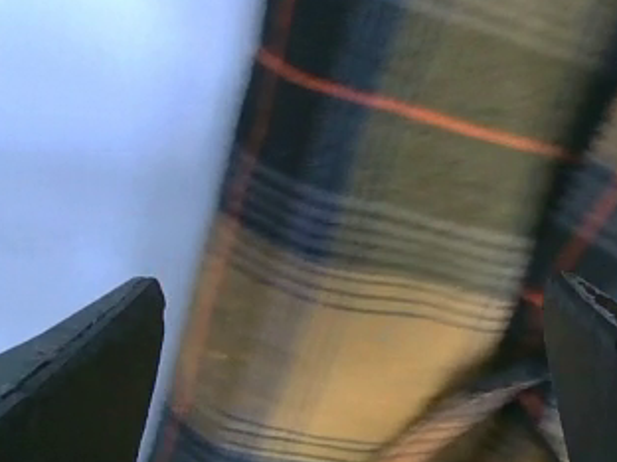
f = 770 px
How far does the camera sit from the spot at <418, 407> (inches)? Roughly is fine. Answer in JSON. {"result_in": 8}
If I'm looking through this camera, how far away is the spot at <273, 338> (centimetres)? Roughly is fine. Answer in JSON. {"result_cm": 19}
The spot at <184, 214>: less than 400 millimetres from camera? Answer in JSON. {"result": true}
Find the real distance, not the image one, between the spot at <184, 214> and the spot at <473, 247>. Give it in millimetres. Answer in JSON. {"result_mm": 75}
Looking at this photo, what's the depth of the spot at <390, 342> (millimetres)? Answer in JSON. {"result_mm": 193}
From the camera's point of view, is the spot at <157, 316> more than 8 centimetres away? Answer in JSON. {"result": true}
